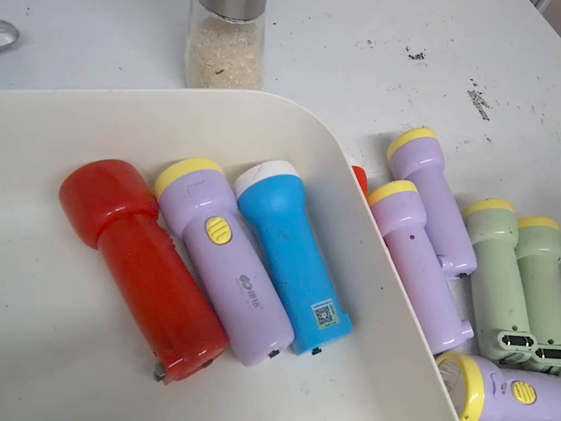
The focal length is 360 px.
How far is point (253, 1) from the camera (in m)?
0.24
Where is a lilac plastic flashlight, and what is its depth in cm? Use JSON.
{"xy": [398, 211], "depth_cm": 26.7}
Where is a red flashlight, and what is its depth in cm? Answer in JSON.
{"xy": [108, 202], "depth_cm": 19.9}
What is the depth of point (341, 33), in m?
0.41
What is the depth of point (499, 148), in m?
0.41
